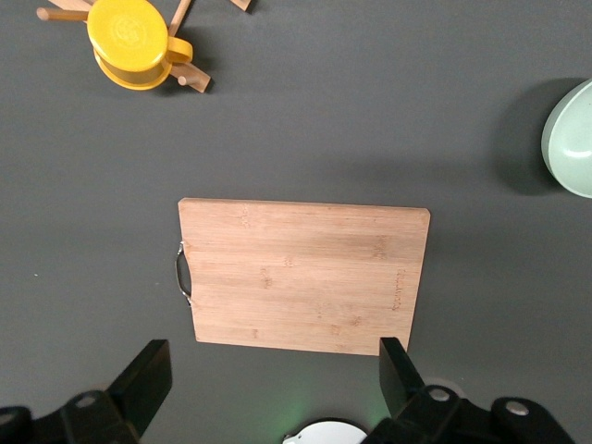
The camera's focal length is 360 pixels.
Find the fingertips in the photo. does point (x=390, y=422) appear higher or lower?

lower

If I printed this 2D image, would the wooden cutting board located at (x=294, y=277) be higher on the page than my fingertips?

yes

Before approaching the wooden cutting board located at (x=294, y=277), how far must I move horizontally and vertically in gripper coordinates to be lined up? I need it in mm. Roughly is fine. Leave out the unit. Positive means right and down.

[4, 39]

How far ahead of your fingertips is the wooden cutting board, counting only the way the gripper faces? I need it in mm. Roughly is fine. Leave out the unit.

338

